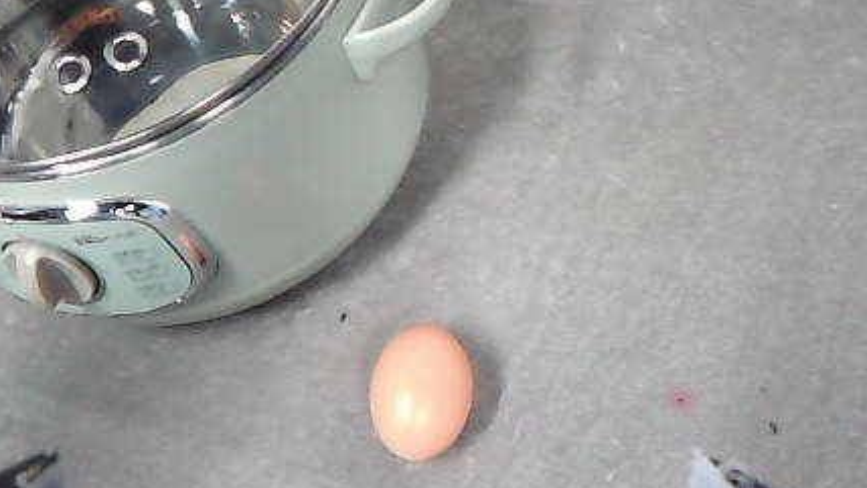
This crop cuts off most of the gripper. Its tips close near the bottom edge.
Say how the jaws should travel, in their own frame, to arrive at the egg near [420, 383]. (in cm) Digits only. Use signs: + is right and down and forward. (0.9, 9.4, 21.9)
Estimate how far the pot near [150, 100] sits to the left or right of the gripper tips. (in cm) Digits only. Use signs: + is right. -13.3
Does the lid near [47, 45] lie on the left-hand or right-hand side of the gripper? left
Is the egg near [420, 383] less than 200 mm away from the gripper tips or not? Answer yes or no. no
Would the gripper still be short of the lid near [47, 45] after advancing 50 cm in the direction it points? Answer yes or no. no
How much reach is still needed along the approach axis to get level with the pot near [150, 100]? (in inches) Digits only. 15.2
